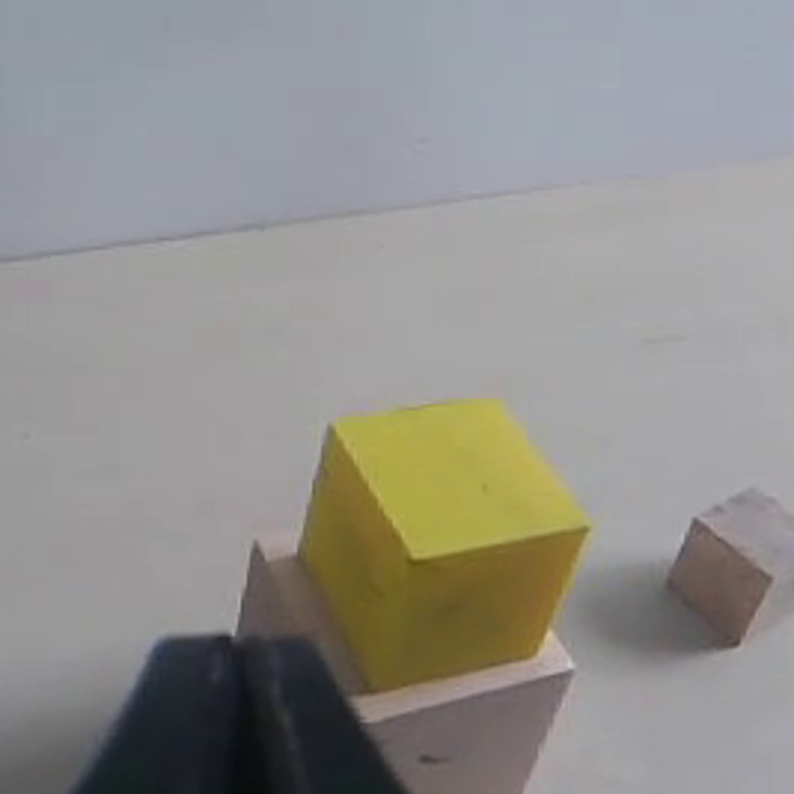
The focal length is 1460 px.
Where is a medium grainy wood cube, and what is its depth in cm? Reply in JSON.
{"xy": [747, 569], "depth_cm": 57.5}
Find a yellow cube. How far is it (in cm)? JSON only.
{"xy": [441, 539], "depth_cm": 41.7}
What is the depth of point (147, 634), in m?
0.555
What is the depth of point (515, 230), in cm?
81.0
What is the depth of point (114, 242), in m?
0.747
